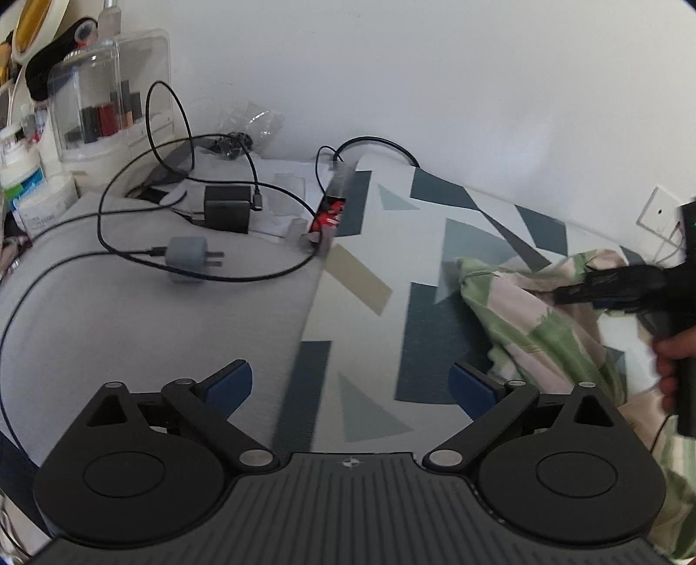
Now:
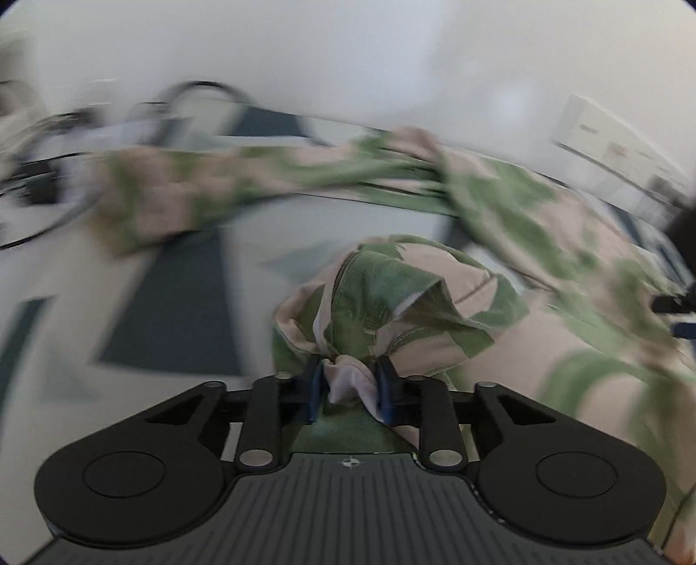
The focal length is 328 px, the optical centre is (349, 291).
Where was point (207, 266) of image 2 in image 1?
[462, 321]
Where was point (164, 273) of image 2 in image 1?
[430, 324]
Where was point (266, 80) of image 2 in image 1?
[439, 151]
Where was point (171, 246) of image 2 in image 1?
[425, 300]
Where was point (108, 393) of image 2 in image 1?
[417, 422]
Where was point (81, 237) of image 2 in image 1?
[329, 280]
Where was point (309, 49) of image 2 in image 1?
[479, 132]
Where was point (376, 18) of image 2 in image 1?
[533, 115]
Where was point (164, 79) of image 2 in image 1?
[342, 127]
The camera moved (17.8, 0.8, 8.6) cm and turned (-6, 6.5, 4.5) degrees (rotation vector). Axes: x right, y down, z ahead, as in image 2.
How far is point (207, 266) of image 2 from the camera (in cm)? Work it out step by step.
In image 1: (462, 321)
Lens distortion: too large to triangulate
Estimated depth ≈ 22.3 cm
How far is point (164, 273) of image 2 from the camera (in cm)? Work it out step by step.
In image 1: (430, 324)
Lens distortion: too large to triangulate
Estimated depth ≈ 21.4 cm
